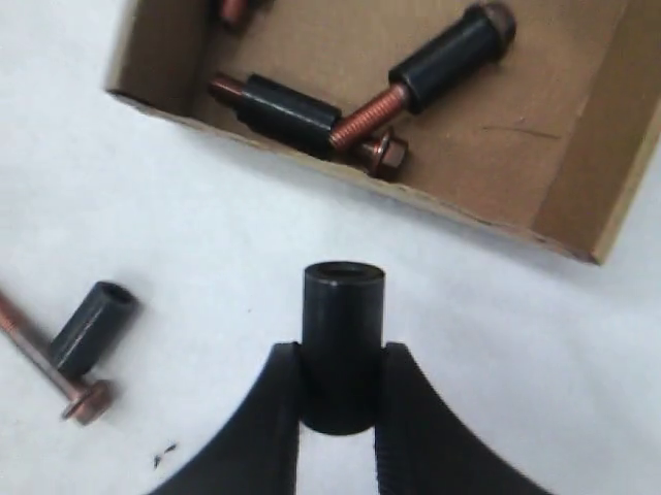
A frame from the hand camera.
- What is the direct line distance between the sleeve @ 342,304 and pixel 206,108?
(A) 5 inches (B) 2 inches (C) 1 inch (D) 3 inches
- (A)
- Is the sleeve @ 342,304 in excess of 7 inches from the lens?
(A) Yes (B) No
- (B)
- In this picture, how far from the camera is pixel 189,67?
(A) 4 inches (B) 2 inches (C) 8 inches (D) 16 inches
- (C)
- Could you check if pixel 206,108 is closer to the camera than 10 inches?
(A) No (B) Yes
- (B)
